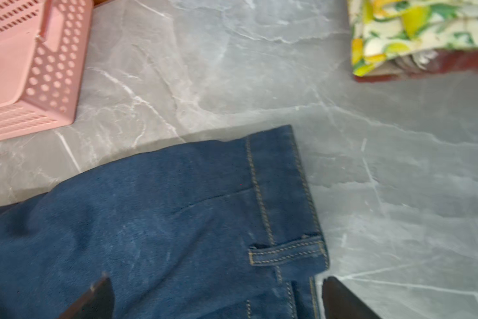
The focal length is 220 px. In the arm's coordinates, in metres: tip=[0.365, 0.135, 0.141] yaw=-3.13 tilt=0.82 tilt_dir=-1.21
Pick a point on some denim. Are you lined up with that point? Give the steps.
Denim: pixel (193, 220)
Spot straight below the gripper: (257, 260)
Offset right in the image ≈ -0.066 m
Offset up in the image ≈ 0.034 m
Image right, in the arm's axes = (cos(yaw), sin(yaw)) = (cos(-3.13), sin(-3.13)) = (-1.000, -0.012)
Image up, in the arm's axes = (-sin(yaw), cos(yaw)) = (0.012, -1.000)
Move = offset right × image right + offset up × image up = -0.066 × (-1.000, -0.012) + 0.034 × (0.012, -1.000) = (0.066, -0.033) m
New position = tip + move = (0.365, 0.135) + (0.066, -0.033) = (0.431, 0.102) m
Distance to move = √(0.066² + (-0.033)²) = 0.074 m
Lined up (within 0.02 m)? 0.074 ≥ 0.02, so no
